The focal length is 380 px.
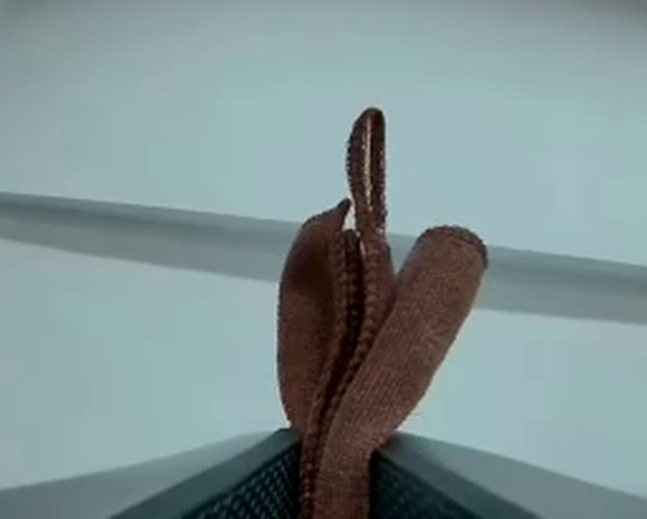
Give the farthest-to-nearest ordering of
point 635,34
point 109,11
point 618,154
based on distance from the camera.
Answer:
point 109,11, point 635,34, point 618,154

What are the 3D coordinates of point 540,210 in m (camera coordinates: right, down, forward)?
(0.645, -0.146, 1.029)

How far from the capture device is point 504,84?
3.839 ft

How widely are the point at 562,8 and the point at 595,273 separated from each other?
1159 millimetres

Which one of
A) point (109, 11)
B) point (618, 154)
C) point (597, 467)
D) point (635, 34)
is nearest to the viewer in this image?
point (597, 467)

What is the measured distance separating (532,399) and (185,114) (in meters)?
1.443

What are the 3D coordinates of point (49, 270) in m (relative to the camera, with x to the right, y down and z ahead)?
(-1.014, 0.046, 1.245)

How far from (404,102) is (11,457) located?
6.034 feet

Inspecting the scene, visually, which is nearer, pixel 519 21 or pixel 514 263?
pixel 514 263

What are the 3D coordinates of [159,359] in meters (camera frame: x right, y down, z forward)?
(-0.511, 0.310, 1.124)

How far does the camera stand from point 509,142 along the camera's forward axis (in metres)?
1.102

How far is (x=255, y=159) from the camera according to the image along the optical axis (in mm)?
1144

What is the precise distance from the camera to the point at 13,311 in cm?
121.1

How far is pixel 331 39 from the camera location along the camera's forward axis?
127.5 centimetres

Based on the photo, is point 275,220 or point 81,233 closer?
point 275,220

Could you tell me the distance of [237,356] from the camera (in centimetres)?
110.9

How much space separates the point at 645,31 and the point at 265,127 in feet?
5.747

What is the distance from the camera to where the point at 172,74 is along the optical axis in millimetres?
1286

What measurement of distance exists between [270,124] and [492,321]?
3.043ft

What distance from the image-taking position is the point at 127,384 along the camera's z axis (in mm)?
1107

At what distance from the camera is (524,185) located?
3.467 ft

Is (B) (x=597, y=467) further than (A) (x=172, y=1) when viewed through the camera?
No

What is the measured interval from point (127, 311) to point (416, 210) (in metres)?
0.971
